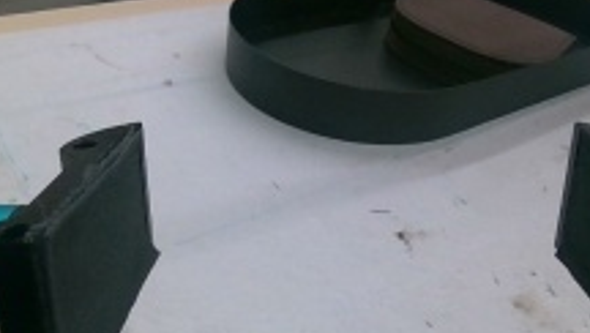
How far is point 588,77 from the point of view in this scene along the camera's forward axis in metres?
0.395

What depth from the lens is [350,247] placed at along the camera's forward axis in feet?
0.792

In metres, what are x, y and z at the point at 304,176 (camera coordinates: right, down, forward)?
(0.004, 0.004, 0.279)

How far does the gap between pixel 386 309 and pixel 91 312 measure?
0.150 m

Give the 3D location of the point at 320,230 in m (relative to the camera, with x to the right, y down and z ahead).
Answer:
(0.011, 0.027, 0.248)

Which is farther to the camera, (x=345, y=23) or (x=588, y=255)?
(x=345, y=23)

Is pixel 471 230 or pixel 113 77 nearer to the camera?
pixel 471 230

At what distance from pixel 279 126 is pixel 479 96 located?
0.355ft

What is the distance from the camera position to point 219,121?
0.308 meters

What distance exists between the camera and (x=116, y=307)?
91 millimetres

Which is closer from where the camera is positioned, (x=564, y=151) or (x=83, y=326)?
(x=83, y=326)

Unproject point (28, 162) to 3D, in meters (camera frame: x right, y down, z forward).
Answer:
(-0.117, -0.002, 0.259)

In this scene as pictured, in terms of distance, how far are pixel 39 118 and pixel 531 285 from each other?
0.236 m

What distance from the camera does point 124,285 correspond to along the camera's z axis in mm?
94

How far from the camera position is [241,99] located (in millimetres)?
331

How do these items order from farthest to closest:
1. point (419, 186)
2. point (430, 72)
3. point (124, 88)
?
1. point (430, 72)
2. point (124, 88)
3. point (419, 186)

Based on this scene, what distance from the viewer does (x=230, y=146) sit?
29.2 centimetres

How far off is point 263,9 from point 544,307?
0.253 m

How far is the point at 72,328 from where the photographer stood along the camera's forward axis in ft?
0.251

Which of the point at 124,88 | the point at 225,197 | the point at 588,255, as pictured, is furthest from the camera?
the point at 124,88

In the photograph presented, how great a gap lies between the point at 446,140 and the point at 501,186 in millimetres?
42

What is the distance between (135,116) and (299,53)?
0.414 ft

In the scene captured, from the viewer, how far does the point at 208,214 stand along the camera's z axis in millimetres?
247
